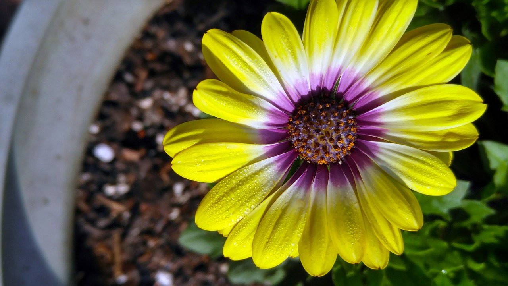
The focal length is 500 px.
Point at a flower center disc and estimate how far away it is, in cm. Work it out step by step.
Location: (322, 130)
Edges: (293, 113), (353, 147)
Size in the image = √((353 - 293)² + (147 - 113)²) = 69 px
True size ≈ 1.4 cm
Distance = focal length × true size / size in the image = 500 × 1.4 / 69 = 10.1 cm
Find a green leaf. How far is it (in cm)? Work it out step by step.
Location: (254, 273)
Edges: (228, 271), (285, 275)
Size in the image = √((285 - 228)² + (275 - 271)²) = 57 px
True size ≈ 1.5 cm
Distance = focal length × true size / size in the image = 500 × 1.5 / 57 = 13.2 cm
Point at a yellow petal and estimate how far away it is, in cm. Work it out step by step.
Location: (428, 110)
Edges: (357, 119), (482, 101)
Size in the image = √((482 - 357)² + (119 - 101)²) = 126 px
True size ≈ 2.2 cm
Distance = focal length × true size / size in the image = 500 × 2.2 / 126 = 8.7 cm
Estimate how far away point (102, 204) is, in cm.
15.8
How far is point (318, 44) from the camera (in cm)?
8.8
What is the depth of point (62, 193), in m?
0.154
